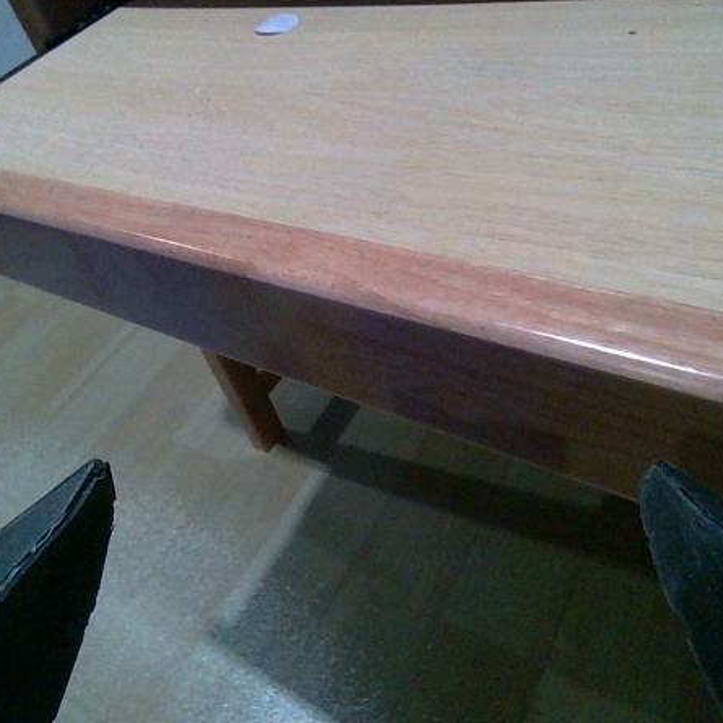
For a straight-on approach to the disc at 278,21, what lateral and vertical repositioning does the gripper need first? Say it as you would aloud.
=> Left three centimetres, up four centimetres.
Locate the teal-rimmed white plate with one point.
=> Teal-rimmed white plate not visible.
